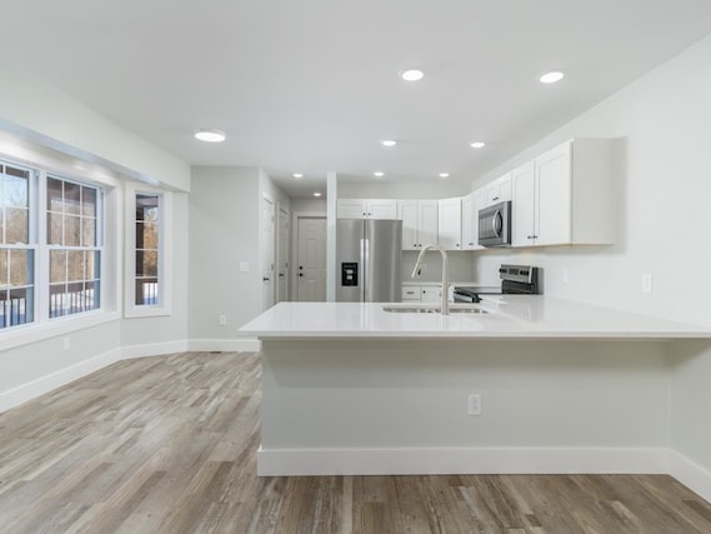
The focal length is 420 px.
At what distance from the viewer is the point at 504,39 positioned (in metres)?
2.09

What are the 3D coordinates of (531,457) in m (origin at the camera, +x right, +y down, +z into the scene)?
(0.97, 1.04, 2.30)

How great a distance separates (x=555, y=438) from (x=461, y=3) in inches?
88.2

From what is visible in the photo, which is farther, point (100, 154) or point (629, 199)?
point (100, 154)

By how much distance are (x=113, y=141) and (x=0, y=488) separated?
2.56m

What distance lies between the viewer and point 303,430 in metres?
2.31

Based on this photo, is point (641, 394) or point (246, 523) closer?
point (246, 523)

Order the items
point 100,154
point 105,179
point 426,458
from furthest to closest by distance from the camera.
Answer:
point 105,179, point 100,154, point 426,458

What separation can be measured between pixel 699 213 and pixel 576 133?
135cm

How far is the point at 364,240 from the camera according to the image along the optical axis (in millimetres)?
5292

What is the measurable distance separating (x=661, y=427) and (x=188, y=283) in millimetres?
4815

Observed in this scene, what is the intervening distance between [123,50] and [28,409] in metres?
2.78

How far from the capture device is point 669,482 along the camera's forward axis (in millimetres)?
2197

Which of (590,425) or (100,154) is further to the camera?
(100,154)

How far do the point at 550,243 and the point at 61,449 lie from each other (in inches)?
137

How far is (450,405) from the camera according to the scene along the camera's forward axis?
2315mm

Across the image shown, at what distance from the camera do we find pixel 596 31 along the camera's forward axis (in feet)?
6.58

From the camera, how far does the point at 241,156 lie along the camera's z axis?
4.66 metres

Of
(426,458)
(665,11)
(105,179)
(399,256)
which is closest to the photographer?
(665,11)

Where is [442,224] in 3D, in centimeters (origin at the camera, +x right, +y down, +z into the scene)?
(118, -58, 567)

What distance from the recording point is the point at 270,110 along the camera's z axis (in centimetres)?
314

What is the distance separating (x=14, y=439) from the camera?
2.74 m

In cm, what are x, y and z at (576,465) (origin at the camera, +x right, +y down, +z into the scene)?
(122, 109, 229)
